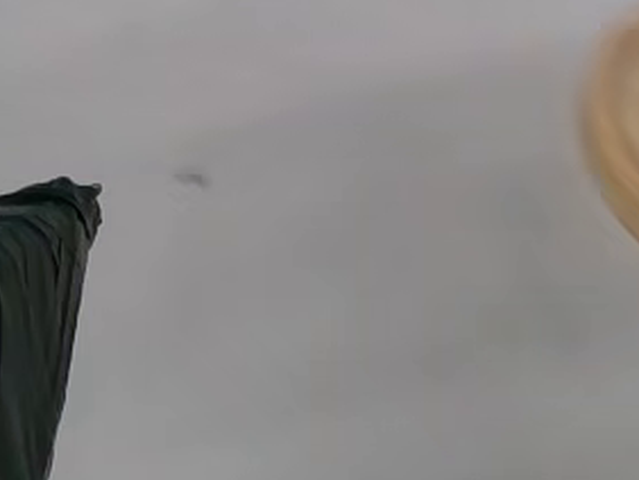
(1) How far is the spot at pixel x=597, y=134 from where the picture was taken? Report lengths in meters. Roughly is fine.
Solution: Depth: 0.26 m.
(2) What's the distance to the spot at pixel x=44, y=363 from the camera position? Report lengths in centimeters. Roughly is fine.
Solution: I'd say 9 cm.
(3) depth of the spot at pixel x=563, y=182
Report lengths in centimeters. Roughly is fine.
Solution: 26 cm from the camera.
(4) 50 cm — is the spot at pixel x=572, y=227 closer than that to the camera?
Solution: Yep
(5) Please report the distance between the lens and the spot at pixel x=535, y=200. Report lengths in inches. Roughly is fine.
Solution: Somewhere near 10 in.
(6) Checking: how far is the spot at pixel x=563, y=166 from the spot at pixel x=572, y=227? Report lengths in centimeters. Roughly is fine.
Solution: Estimated: 2 cm.
